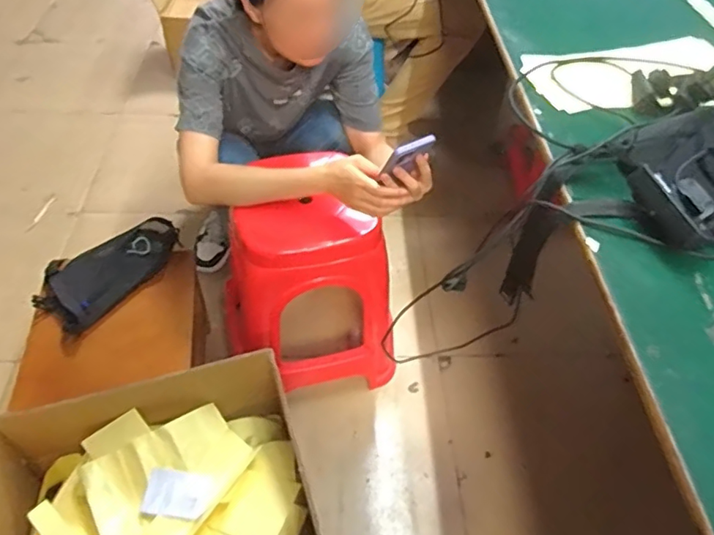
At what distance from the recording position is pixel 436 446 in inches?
49.07

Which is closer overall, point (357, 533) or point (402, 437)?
point (357, 533)

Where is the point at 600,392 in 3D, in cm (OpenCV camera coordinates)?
(57.4, 29.5, 128.9)

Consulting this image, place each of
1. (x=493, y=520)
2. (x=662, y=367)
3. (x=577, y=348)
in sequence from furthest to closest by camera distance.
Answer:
(x=577, y=348) > (x=493, y=520) > (x=662, y=367)

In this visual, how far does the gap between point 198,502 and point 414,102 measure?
1386 mm

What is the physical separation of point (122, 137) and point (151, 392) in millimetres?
1229

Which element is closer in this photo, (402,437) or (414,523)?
(414,523)

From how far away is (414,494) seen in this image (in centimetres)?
117.3

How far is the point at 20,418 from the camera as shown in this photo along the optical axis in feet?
2.891

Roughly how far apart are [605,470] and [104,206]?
1.536 metres

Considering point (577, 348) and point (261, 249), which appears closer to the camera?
point (261, 249)

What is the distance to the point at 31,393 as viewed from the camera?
96.6 centimetres

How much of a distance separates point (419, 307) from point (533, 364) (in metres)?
0.334

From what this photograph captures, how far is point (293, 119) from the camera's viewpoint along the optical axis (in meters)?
1.295

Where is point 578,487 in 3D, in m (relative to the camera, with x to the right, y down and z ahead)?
(0.489, 0.484, 1.207)

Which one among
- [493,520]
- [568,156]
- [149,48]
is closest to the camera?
[568,156]

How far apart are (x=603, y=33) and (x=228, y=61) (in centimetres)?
73.4

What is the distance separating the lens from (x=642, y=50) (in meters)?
0.899

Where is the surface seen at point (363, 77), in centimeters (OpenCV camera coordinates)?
(1.5, -42.0, 120.6)

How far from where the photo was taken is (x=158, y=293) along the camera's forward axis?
1.130 meters

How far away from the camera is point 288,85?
1218 millimetres

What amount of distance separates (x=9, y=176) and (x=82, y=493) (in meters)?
1.231

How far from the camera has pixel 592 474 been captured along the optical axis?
1.211m
